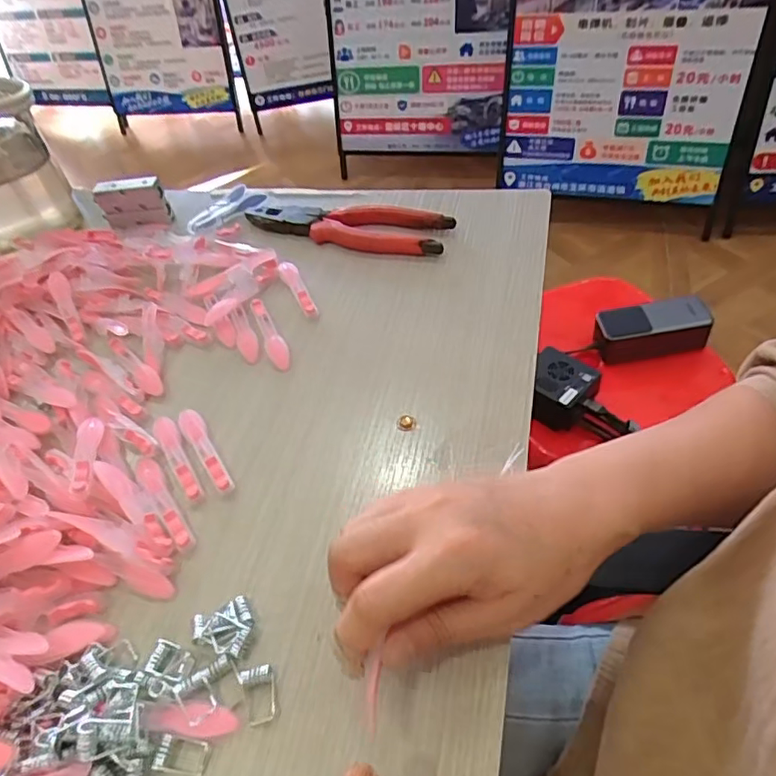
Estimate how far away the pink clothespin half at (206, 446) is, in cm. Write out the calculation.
Edges: (185, 410), (226, 493)
Physical size parallel to the image plane ≈ 5.7 cm
Size in the image = √((226 - 185)² + (493 - 410)²) = 93 px
Focal length ≈ 570 px
Distance from the camera = focal length × physical size / size in the image = 570 × 5.7 / 93 = 34.9 cm
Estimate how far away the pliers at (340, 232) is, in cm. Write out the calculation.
Edges: (246, 211), (451, 230)
Physical size parallel to the image plane ≈ 17.1 cm
Size in the image = √((451 - 246)² + (230 - 211)²) = 206 px
Distance from the camera = focal length × physical size / size in the image = 570 × 17.1 / 206 = 47.3 cm
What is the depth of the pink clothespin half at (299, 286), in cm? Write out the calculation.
Edges: (281, 262), (317, 316)
Physical size parallel to the image plane ≈ 5.0 cm
Size in the image = √((317 - 281)² + (316 - 262)²) = 65 px
Distance from the camera = focal length × physical size / size in the image = 570 × 5.0 / 65 = 43.8 cm
